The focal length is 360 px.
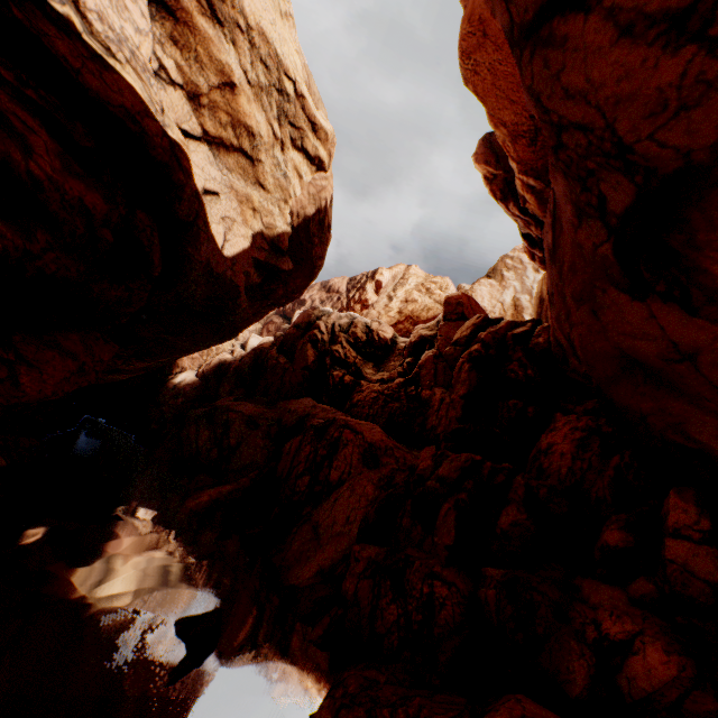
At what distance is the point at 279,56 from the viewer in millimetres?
15570

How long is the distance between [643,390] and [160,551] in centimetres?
1887

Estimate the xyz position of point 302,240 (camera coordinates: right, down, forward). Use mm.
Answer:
(-3427, -7160, 21719)

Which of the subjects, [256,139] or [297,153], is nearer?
[256,139]

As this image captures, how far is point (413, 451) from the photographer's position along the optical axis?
2250cm

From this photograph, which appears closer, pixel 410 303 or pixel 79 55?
pixel 79 55

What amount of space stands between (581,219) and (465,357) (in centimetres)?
1768

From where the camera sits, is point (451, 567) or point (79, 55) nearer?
point (79, 55)

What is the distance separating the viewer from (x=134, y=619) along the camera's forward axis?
11422mm

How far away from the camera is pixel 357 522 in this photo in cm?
1702

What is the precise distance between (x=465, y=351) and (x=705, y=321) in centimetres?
1937

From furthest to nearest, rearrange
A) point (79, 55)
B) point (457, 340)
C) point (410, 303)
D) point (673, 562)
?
point (410, 303) > point (457, 340) > point (673, 562) > point (79, 55)

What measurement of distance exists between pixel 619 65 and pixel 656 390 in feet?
24.1

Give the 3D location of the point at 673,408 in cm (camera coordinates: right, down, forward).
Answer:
(738, 117, 841)

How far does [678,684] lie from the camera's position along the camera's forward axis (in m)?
7.25

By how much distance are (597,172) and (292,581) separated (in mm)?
17632

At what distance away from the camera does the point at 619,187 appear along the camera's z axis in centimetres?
537

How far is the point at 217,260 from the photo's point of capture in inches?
577

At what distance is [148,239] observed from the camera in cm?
1029

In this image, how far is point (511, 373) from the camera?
23.4 meters

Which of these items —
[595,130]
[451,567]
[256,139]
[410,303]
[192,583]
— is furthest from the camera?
[410,303]

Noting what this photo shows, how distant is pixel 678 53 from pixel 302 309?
39.7 m

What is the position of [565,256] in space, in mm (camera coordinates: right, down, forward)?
(4901, -2430, 8500)
